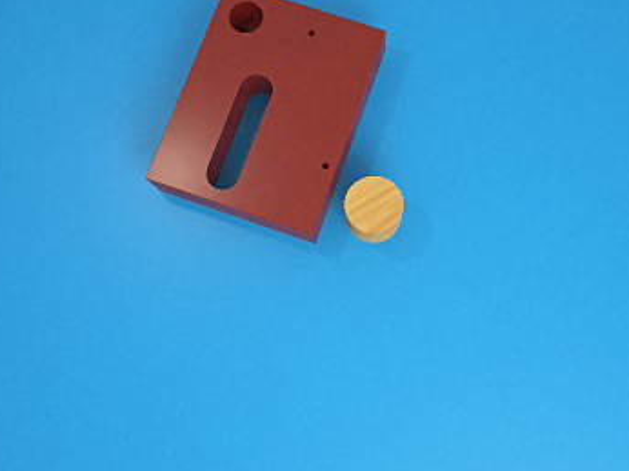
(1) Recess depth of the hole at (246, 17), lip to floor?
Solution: approx. 0.03 metres
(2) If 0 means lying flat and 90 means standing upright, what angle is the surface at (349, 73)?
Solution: approx. 0°
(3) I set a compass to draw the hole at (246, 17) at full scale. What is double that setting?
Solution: approx. 0.03 metres
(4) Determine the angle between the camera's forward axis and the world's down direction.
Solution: approx. 11°
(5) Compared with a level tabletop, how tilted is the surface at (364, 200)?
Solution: approx. 0°
